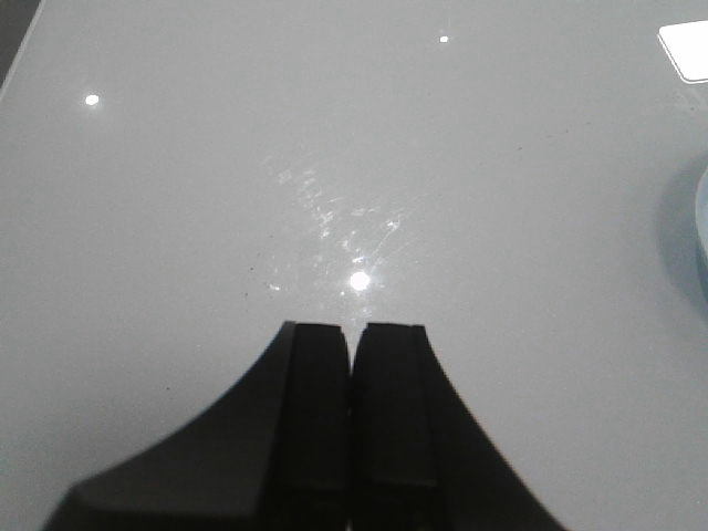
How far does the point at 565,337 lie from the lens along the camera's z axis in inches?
12.80

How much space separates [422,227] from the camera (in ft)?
1.25

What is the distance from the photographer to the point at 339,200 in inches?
15.92

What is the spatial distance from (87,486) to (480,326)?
29.3 cm

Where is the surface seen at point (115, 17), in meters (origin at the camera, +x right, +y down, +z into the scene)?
(-0.254, -0.237, 0.580)

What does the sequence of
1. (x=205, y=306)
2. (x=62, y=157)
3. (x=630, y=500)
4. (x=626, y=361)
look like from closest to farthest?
(x=630, y=500), (x=626, y=361), (x=205, y=306), (x=62, y=157)

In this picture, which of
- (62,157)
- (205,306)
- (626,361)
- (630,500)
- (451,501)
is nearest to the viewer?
(451,501)

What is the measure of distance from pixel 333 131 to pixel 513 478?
0.40m

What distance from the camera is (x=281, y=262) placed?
1.243 ft

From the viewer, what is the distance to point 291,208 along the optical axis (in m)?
0.41

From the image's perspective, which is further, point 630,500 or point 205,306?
point 205,306

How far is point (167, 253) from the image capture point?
0.40 metres

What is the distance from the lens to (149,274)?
38.8cm

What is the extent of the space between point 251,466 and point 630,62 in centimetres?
48.1

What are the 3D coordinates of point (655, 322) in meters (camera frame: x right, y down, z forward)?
(0.178, 0.048, 0.324)

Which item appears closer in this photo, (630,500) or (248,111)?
(630,500)

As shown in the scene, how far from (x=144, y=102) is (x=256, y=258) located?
21.5 centimetres

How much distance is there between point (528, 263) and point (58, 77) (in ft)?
1.55

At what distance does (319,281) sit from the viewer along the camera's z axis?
0.37m

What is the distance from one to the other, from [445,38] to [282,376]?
1.518ft

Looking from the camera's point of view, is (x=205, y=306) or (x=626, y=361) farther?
(x=205, y=306)

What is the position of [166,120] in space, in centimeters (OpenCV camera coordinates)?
(-16.5, -10.6, 47.9)

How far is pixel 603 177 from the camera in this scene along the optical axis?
38.8 cm
